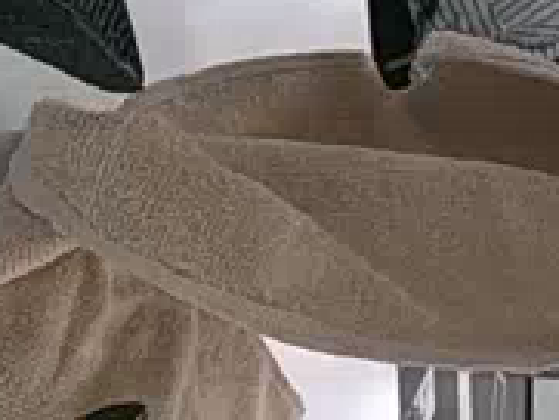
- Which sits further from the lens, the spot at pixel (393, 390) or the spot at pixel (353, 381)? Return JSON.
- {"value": "spot at pixel (393, 390)"}
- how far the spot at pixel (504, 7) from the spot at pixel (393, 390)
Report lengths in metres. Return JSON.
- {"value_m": 1.327}
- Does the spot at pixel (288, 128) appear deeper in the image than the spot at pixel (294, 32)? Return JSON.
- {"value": false}
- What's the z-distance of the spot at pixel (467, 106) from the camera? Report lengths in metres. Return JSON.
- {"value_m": 0.267}
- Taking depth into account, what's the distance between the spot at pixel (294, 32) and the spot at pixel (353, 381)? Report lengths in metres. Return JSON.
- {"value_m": 0.332}
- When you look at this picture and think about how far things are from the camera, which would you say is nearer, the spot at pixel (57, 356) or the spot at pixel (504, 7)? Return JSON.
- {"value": "spot at pixel (57, 356)"}
